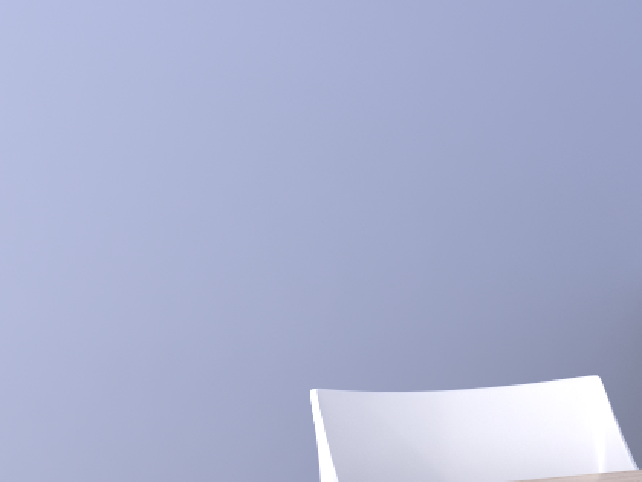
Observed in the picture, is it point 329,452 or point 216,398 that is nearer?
point 329,452

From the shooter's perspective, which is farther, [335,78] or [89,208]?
[335,78]

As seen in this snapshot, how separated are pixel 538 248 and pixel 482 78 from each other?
0.48 m

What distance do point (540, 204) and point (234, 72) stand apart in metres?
0.91

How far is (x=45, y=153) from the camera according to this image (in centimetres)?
301

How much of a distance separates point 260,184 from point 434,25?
0.61 metres

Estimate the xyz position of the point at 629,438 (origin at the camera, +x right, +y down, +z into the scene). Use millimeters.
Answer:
(855, 549, 3711)

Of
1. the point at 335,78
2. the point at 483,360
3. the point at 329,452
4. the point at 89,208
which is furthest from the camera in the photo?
the point at 483,360

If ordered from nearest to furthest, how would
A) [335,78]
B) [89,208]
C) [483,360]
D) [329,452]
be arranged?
[329,452], [89,208], [335,78], [483,360]

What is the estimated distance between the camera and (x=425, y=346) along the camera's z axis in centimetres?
343

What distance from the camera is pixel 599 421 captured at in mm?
1842

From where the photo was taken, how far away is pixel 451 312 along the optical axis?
3.45m

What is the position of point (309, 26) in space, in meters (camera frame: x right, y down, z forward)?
(-0.03, -0.51, 3.24)

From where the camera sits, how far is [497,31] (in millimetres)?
3452

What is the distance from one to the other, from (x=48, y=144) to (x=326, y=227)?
0.69m

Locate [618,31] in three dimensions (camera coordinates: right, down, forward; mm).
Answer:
(802, -566, 3607)

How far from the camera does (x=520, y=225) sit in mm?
3520

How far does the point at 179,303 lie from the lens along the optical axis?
315 centimetres

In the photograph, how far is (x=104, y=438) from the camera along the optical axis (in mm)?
3102

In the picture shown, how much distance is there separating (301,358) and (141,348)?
0.40m

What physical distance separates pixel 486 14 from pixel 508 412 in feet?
5.89

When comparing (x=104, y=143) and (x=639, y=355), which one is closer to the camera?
(x=104, y=143)

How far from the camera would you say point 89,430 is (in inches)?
122
